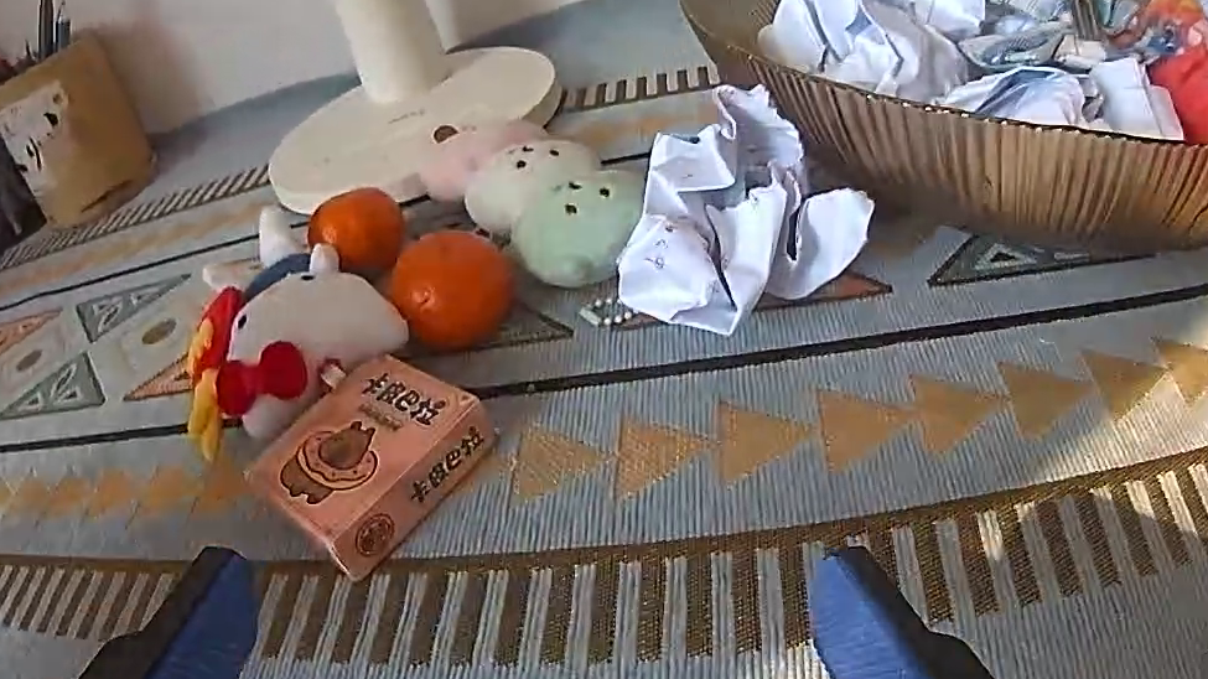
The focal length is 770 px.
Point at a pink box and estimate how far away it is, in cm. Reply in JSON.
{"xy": [392, 440], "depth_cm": 19.5}
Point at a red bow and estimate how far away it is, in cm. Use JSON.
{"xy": [281, 372], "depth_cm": 21.3}
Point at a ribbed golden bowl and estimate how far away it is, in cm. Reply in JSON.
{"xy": [1031, 182], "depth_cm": 14.7}
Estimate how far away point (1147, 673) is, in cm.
10.8
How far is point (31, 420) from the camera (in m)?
0.296
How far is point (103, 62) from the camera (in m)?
0.440
